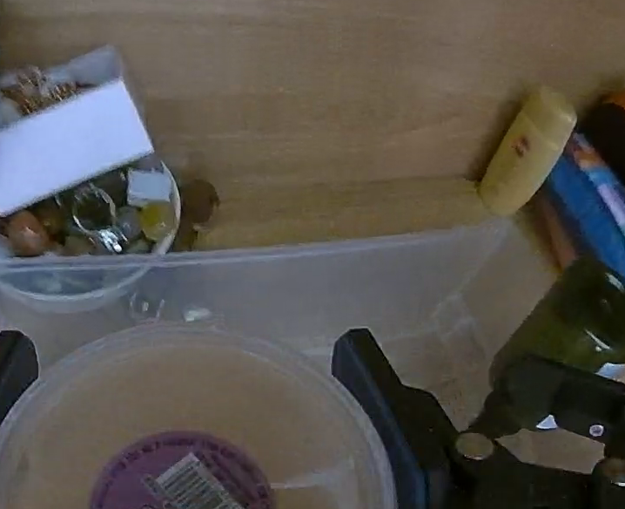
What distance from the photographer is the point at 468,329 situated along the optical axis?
0.306m

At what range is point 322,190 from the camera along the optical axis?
36.8cm

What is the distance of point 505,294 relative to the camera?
0.915ft

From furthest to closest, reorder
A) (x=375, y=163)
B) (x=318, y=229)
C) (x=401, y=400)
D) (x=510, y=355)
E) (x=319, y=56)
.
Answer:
(x=375, y=163) > (x=318, y=229) > (x=319, y=56) > (x=510, y=355) > (x=401, y=400)

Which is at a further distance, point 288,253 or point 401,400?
point 288,253

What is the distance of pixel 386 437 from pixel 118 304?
16.0cm

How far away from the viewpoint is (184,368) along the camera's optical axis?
0.263 ft

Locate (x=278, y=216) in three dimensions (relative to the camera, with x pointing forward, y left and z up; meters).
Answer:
(0.341, 0.022, 0.024)

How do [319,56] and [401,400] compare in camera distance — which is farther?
[319,56]

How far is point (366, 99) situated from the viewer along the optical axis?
324 mm

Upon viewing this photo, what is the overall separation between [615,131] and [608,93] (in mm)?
66

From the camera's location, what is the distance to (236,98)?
0.288m

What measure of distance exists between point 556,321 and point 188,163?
0.225 metres

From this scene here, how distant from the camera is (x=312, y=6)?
25.9 cm

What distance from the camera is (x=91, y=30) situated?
222 mm

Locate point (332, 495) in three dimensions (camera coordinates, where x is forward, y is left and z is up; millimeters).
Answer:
(78, -5, -38)

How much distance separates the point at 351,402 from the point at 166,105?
0.229 m
